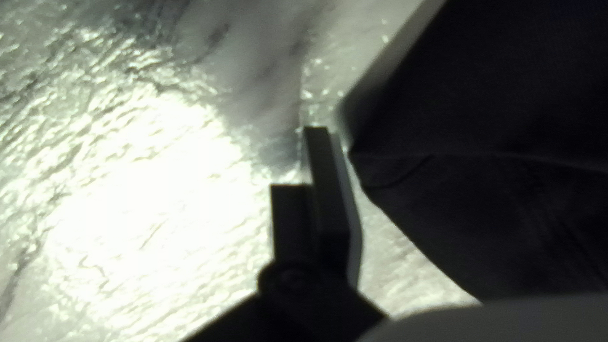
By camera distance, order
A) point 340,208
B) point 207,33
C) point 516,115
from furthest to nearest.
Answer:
1. point 516,115
2. point 207,33
3. point 340,208

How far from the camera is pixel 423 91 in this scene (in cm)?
14.8

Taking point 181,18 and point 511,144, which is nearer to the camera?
point 181,18

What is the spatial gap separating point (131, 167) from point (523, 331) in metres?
0.10

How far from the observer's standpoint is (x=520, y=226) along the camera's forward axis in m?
0.18

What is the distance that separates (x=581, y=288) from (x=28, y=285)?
147 mm

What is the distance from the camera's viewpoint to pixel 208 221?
0.16 metres

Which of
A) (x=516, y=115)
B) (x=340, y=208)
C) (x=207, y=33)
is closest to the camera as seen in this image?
(x=340, y=208)

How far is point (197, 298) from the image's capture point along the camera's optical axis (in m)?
0.17

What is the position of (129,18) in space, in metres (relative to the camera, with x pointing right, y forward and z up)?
(-0.035, 0.130, 0.031)

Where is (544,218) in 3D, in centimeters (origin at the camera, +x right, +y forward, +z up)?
(6.2, 18.0, -1.2)

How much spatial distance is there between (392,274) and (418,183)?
0.04 m

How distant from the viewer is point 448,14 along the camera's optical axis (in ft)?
0.48

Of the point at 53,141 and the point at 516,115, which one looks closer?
the point at 53,141

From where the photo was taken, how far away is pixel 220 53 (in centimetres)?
14.0

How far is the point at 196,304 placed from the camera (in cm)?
17.6

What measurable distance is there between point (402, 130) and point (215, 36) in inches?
1.83

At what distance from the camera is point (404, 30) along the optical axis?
0.15 m

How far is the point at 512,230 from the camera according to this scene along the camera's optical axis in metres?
0.18

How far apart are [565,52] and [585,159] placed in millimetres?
30

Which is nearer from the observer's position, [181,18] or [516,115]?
[181,18]

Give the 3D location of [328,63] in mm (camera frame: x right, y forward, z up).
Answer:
(5, 149, 24)

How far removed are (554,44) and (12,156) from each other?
0.12 metres
